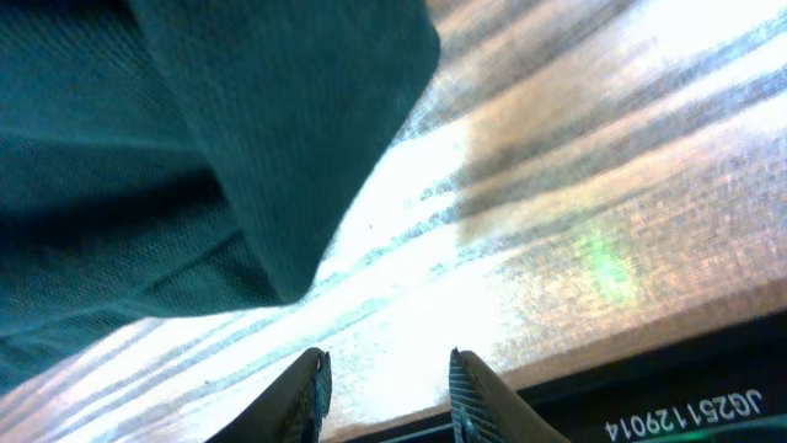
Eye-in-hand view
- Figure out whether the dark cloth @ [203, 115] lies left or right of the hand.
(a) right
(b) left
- (b) left
